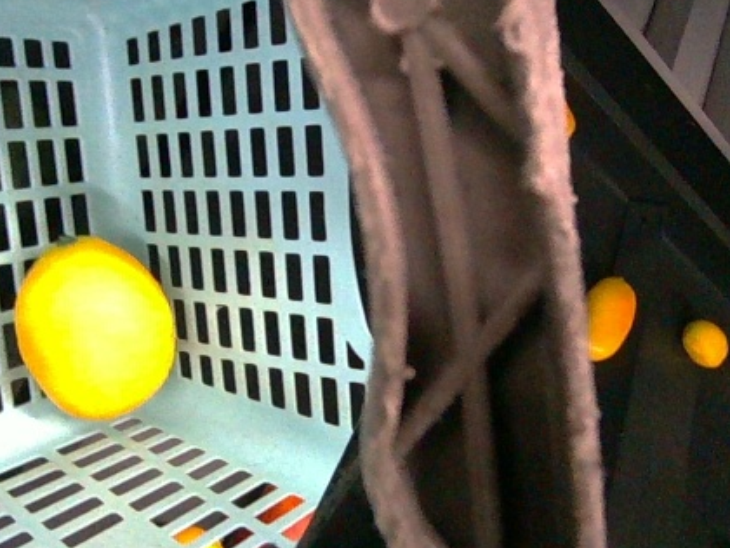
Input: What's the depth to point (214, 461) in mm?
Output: 304 mm
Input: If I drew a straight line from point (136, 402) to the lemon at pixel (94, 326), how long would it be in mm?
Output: 44 mm
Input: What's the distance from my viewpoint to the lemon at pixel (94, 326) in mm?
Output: 286 mm
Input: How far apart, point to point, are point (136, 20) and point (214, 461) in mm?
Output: 198 mm
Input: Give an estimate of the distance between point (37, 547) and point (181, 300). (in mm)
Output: 121 mm
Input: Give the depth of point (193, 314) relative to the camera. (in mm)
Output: 326 mm
